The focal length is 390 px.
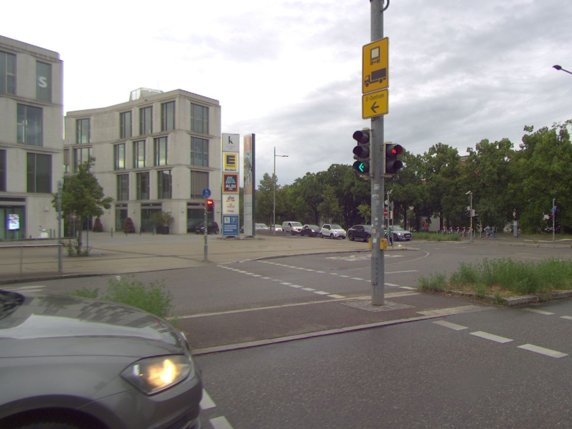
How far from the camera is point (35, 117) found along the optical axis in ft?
130

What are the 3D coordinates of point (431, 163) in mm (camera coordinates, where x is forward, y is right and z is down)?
(68039, 25928, -8695)

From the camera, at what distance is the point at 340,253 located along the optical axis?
20.2 m

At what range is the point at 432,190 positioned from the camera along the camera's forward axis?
5904cm

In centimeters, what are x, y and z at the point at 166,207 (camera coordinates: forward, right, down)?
(4828, -1421, -85)

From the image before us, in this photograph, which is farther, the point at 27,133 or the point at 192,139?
the point at 192,139

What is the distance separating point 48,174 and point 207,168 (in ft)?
58.0

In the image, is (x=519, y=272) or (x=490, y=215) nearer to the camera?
(x=519, y=272)

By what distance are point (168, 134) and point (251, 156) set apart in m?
15.2

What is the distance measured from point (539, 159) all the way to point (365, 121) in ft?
153

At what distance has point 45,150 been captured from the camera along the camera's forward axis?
37135 millimetres

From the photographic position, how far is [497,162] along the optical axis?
160 feet

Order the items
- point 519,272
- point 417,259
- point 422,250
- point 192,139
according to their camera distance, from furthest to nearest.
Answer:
point 192,139 > point 422,250 > point 417,259 > point 519,272

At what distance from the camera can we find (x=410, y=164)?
57.0m

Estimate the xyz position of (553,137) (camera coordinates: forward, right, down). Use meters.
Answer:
(44.48, 32.02, -8.80)

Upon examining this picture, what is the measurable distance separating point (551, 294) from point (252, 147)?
32004 millimetres

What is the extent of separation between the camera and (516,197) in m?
53.5

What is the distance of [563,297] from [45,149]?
40.6m

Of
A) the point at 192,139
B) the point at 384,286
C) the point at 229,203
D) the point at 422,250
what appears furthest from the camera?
the point at 192,139

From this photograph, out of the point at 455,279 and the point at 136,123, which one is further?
the point at 136,123

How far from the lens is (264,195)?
165 feet

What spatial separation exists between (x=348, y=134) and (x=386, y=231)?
83.9 feet

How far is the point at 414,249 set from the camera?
901 inches
